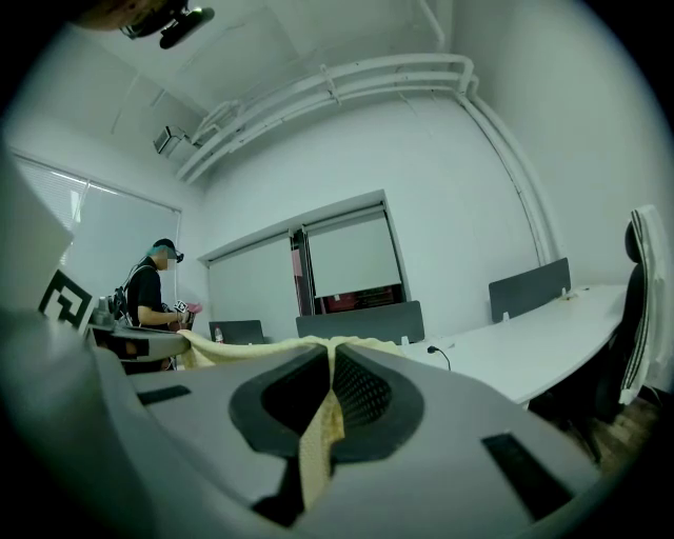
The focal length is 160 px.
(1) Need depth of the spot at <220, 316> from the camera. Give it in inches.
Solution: 60.6 in
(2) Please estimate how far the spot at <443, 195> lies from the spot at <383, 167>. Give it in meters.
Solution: 0.466 m
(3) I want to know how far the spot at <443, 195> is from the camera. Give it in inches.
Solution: 35.1 in
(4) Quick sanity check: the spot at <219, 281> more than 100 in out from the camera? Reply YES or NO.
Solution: NO
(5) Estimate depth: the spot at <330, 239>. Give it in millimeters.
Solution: 1295 mm
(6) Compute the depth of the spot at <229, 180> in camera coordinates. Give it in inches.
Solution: 62.0 in
